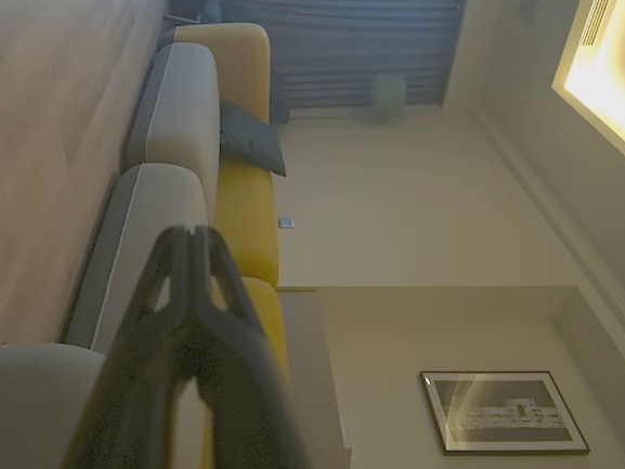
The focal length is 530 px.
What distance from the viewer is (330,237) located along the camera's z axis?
3.161 meters

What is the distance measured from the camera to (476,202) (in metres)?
3.602

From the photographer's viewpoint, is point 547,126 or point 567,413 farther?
point 547,126

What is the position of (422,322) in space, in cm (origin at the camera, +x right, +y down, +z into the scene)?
(57.9, 47.6, 316.3)

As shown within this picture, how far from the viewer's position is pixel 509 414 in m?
2.883

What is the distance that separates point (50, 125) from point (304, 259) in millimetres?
1891

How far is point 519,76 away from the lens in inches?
160.73

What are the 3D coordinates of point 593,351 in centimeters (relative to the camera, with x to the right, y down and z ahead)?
(138.9, 58.1, 306.2)

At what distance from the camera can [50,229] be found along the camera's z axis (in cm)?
126.8

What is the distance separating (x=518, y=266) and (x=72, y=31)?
262.8cm

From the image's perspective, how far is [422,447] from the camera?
8.851 ft

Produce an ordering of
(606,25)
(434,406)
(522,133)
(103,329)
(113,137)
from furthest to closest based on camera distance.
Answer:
(522,133) > (606,25) > (434,406) > (113,137) > (103,329)

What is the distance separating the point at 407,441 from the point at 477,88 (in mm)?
2905

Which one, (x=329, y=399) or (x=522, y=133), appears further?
(x=522, y=133)

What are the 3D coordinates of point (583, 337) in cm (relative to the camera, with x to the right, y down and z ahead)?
(137.4, 52.3, 312.7)

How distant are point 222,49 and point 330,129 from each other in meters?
1.299

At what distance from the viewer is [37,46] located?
1.173 metres

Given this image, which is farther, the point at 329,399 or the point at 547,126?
the point at 547,126

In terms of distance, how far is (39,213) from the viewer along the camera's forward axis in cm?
120.7

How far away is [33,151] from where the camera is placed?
115.9 cm

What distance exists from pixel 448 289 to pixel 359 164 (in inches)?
44.93

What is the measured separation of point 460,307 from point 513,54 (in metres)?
2.140

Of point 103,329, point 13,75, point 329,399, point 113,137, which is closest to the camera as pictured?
point 13,75
